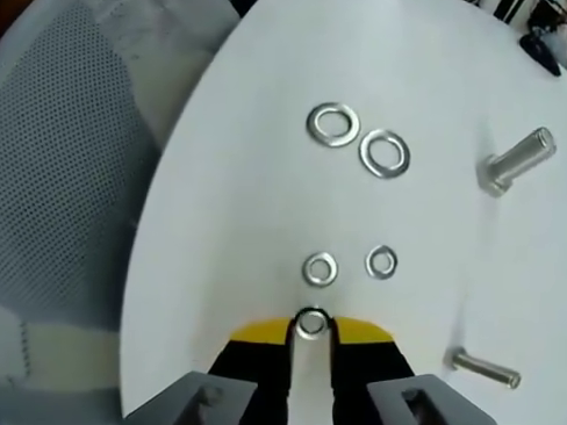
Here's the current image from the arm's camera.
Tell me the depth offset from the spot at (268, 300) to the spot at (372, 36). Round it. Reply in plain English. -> 2 inches behind.
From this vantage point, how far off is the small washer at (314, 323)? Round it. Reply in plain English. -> The depth is 5 inches.
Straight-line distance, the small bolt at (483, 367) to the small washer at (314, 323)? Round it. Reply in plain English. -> It comes to 4 inches.
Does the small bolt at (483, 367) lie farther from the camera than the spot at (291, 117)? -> no
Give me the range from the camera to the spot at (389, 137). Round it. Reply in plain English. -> Roughly 6 inches.
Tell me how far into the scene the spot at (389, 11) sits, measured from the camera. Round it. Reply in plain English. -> It's roughly 8 inches from the lens.
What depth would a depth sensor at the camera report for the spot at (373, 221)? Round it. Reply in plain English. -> 5 inches, roughly.
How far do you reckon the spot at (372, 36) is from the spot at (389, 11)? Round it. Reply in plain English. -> Somewhere around 3 inches.
